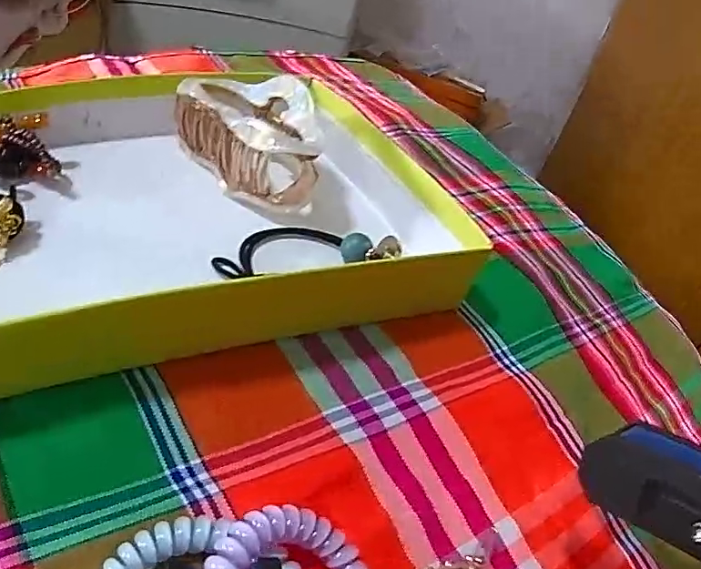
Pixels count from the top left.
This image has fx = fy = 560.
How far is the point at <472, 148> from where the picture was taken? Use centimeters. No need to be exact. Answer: about 37 cm
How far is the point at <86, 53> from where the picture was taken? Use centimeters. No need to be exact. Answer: about 78 cm
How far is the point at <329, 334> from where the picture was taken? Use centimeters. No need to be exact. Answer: about 20 cm
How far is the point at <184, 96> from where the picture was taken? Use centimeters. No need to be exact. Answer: about 24 cm
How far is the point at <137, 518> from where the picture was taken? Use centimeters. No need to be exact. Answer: about 12 cm
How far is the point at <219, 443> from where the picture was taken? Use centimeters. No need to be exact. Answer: about 15 cm
